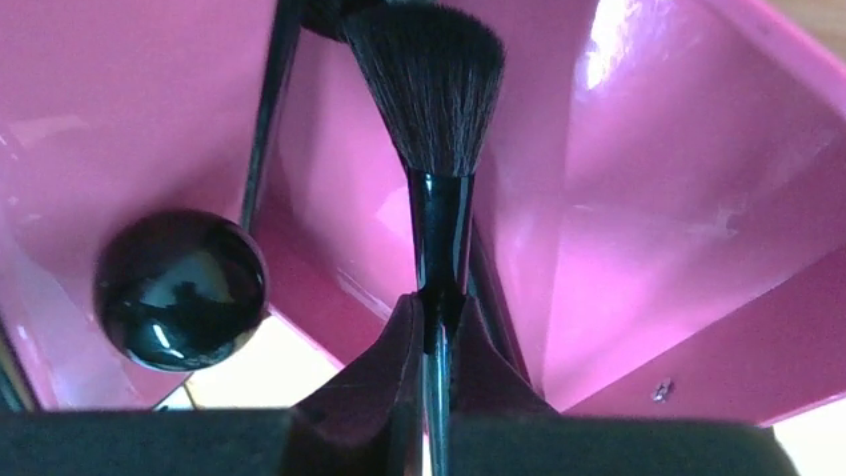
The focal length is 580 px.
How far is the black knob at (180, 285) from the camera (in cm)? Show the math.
True size ~ 3.3 cm
Edge pixels: (180, 211), (180, 371)
Apparent size = 371 - 211 = 160 px
Depth = focal length * true size / apparent size = 580 * 3.3 / 160 = 12.0 cm
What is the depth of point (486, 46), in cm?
10.7
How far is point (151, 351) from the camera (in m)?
0.11
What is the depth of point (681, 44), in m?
0.12
